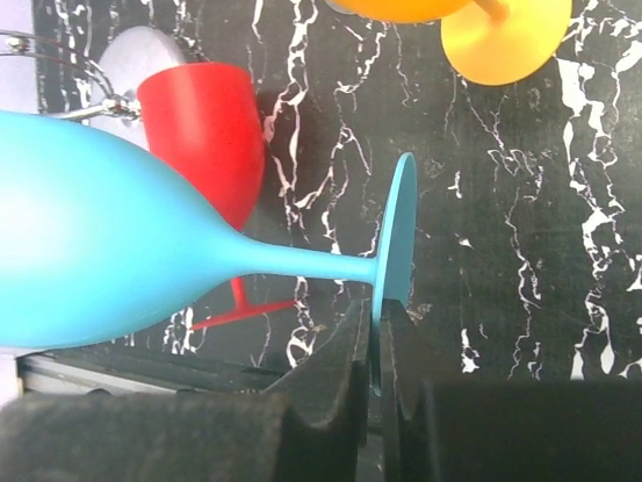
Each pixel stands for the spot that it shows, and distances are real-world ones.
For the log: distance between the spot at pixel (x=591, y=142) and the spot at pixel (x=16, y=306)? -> Just about 25.6 cm.
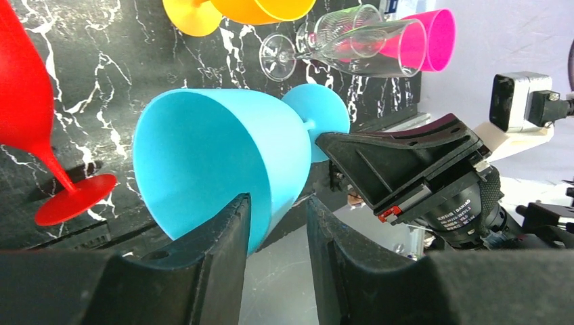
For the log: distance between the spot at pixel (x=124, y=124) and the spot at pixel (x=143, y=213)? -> Just about 11.3 cm.
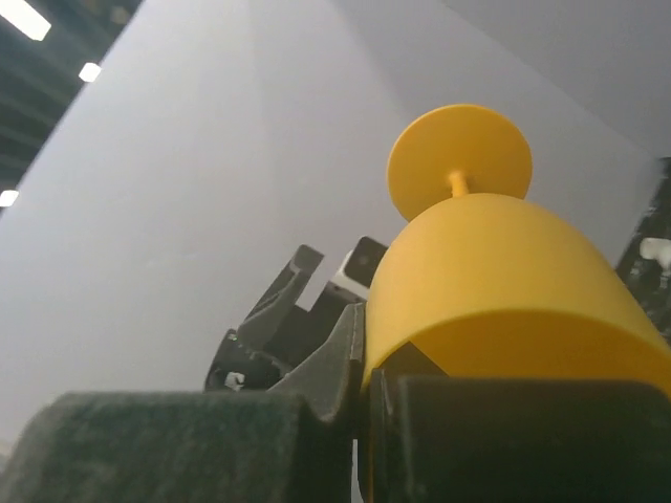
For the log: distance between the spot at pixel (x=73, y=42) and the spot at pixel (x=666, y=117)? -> Just about 287.6 cm.
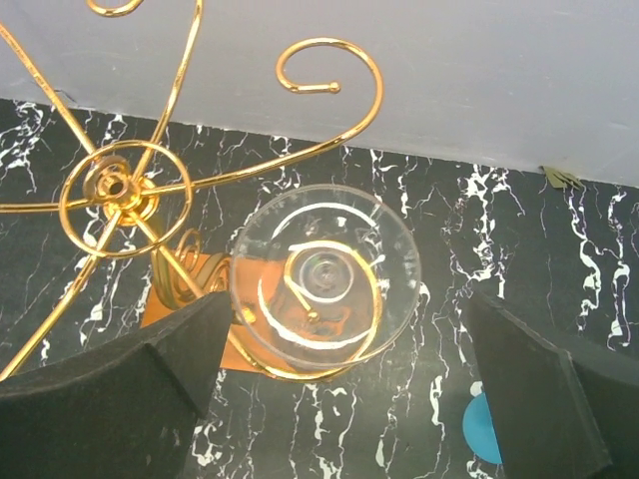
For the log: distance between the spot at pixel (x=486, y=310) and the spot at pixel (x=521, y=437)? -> Just about 3.7 cm.
